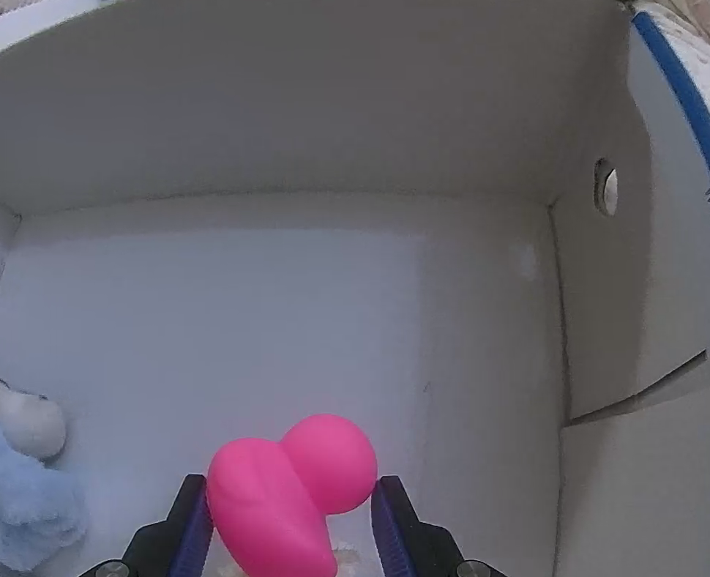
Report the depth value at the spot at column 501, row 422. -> about 17.2 centimeters
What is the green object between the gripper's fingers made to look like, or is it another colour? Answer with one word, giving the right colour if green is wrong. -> Pink
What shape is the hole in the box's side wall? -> The hole is a rounded oval.
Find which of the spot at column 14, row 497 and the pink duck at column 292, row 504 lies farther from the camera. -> the spot at column 14, row 497
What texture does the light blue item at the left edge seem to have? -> It looks soft and fluffy, like plush.
